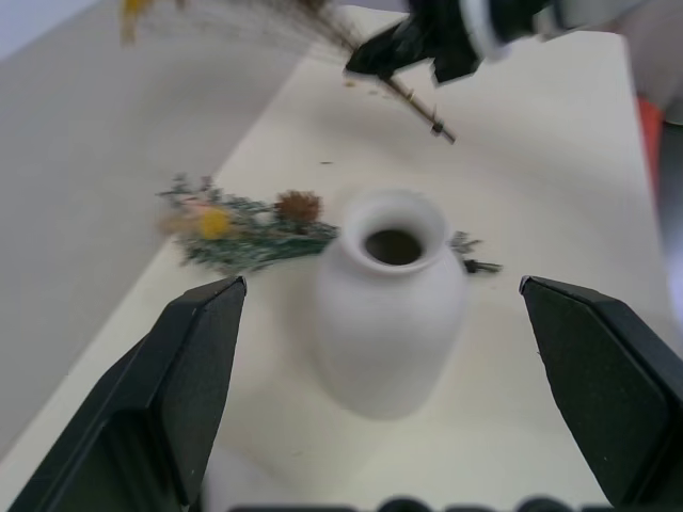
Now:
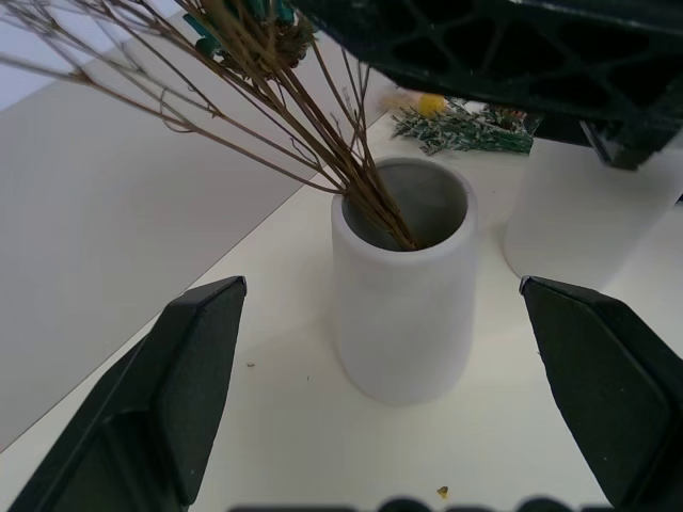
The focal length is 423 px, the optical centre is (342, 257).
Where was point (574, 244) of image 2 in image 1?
[374, 380]
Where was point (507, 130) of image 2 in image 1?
[298, 234]
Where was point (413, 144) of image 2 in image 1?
[207, 267]
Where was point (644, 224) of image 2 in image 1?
[427, 351]
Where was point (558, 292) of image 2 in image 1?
on the gripper
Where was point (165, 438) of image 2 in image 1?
on the gripper
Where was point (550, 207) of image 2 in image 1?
[336, 355]
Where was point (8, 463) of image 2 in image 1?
out of view
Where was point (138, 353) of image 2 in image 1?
on the gripper
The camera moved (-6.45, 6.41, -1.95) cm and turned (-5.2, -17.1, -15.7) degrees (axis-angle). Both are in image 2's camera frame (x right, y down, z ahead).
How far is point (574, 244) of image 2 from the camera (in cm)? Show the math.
Same point in image 1: (374, 380)
Lens distortion: small
With the camera's turn undone = (374, 380) rotated by (5.2, 17.1, 15.7) degrees = (472, 367)
Parallax in y = 367 - 244 = 123 px
Pixels from centre = 367 - 257 = 110 px
Depth = (focal length × move down - pixels from centre × move ahead) / parallax = (423 × 6.41 - 110 × (-1.95)) / 123 = (2711.43 - (-214.5)) / 123 = 2925.93 / 123 = 23.8 cm
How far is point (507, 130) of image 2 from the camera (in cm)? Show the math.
Same point in image 1: (298, 234)
Lens distortion: small
With the camera's turn undone = (298, 234) rotated by (5.2, 17.1, 15.7) degrees = (438, 201)
Parallax in y = 201 - 130 = 71 px
Pixels from centre = 201 - 257 = -56 px
Depth = (focal length × move down - pixels from centre × move ahead) / parallax = (423 × 6.41 - (-56) × (-1.95)) / 71 = (2711.43 - 109.2) / 71 = 2602.23 / 71 = 36.7 cm
